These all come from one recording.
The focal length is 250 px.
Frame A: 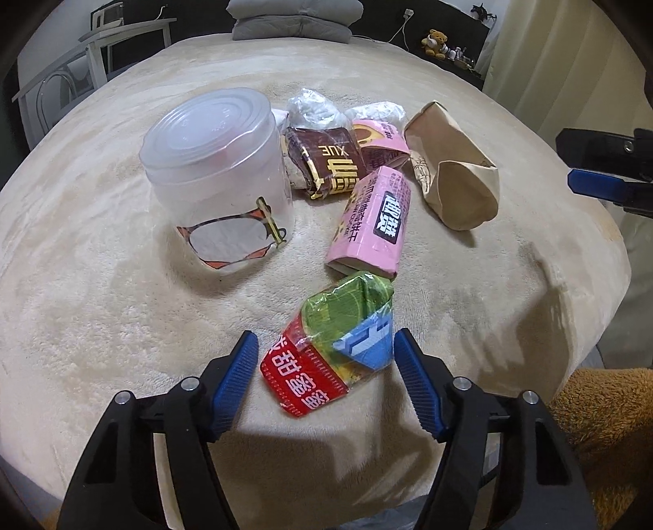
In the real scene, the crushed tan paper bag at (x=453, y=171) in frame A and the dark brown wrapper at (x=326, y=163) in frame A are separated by 8.1 centimeters, point to point.
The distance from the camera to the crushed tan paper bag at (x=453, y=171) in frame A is 13.9 centimeters.
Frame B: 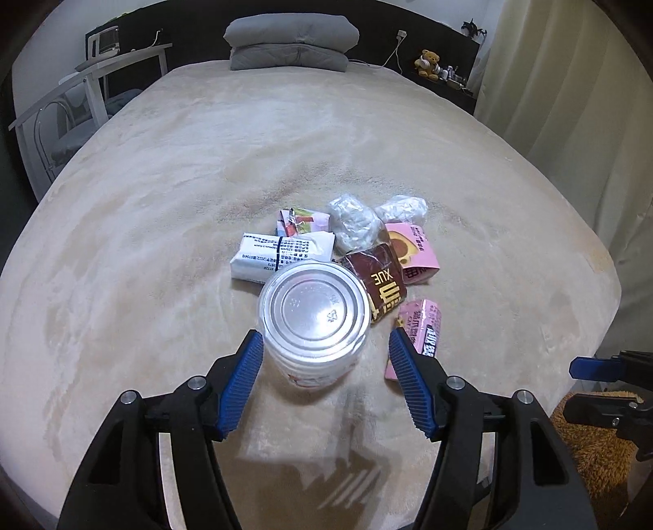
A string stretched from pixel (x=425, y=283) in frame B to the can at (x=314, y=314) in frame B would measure 14.9 centimeters.
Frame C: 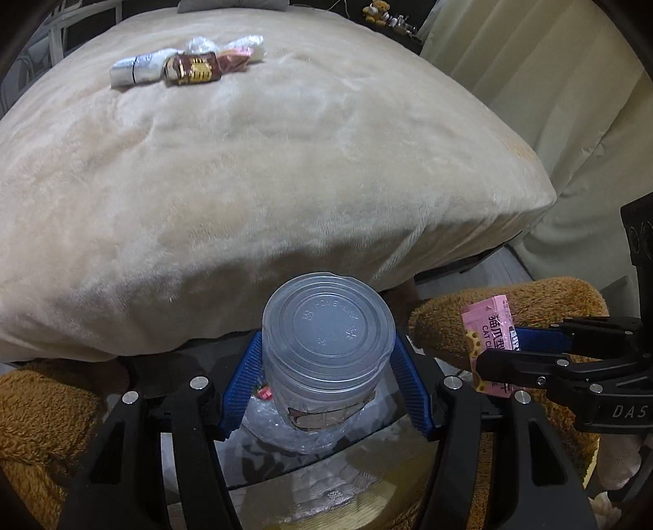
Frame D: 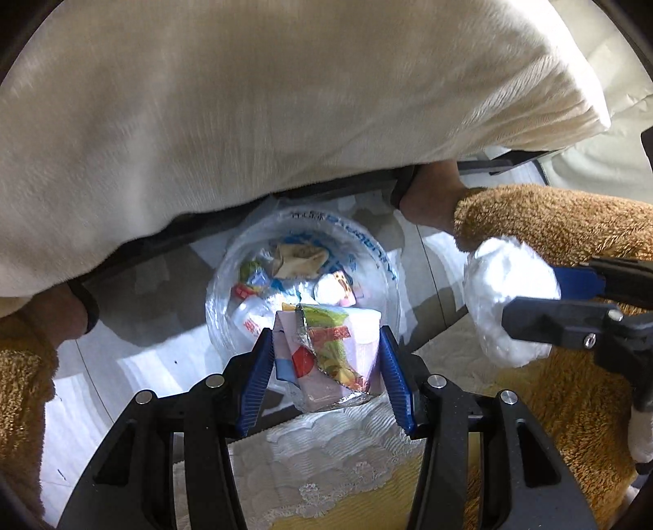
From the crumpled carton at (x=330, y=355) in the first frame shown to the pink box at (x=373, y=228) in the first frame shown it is 6.2 centimeters.
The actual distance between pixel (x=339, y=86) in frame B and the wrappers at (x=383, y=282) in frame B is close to 80.1 centimeters.
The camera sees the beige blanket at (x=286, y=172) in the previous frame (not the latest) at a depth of 18.4 centimeters.
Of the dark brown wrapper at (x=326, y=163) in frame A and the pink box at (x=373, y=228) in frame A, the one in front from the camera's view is the pink box.
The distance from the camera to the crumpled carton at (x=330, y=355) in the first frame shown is 9.8 centimeters.
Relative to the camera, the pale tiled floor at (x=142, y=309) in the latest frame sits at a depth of 35.6 centimeters.
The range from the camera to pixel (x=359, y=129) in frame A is 18.2 centimeters.
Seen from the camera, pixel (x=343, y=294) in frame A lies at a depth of 10.9 centimeters.
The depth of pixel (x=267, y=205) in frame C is 17.1 centimeters.
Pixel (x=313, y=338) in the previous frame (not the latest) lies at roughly 10.0 centimeters from the camera.
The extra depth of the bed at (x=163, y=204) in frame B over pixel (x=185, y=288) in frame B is 5.1 centimeters.
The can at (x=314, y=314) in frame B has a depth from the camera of 12.3 centimeters.
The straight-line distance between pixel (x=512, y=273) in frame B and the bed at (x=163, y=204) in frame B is 43.2 centimeters.
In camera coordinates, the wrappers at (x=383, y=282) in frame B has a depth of 20.2 centimeters.
